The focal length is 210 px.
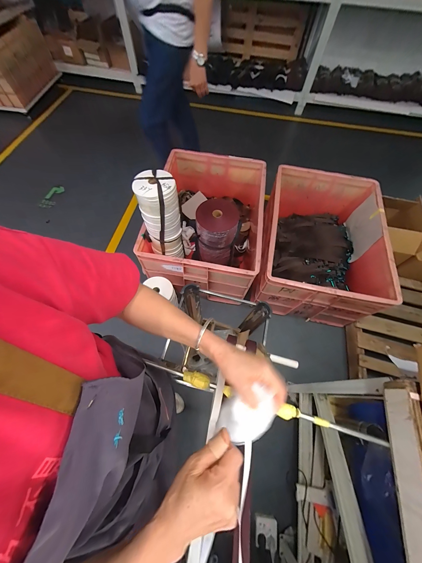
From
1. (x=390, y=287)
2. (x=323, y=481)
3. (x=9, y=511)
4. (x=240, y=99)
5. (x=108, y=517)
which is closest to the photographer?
(x=9, y=511)

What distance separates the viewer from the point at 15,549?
0.156m

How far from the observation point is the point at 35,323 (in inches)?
6.69

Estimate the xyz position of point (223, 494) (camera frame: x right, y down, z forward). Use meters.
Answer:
(0.013, 0.218, 0.215)

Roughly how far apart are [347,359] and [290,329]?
13.37 inches

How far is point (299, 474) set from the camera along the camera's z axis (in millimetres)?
814

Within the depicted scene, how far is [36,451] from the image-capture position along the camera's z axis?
0.536 ft

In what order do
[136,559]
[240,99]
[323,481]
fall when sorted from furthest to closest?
[240,99]
[323,481]
[136,559]

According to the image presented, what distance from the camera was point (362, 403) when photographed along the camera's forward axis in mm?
816

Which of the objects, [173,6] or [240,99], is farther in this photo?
[240,99]

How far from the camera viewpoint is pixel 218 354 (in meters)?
0.307

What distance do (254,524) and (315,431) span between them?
0.498 m

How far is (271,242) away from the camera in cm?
113.5

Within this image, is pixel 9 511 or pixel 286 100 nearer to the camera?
pixel 9 511

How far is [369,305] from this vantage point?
3.446 feet

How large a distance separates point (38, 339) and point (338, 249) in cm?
151.8

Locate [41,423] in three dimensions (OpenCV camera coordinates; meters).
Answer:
(-0.133, 0.111, 0.164)

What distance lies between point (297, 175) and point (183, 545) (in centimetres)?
157.1

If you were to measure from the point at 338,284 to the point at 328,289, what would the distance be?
40.4cm

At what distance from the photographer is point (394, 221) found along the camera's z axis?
1361 millimetres

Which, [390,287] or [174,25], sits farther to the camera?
[390,287]

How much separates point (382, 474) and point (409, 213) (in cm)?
140.5

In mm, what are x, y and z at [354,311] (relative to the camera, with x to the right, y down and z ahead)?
(768, 161, 1125)
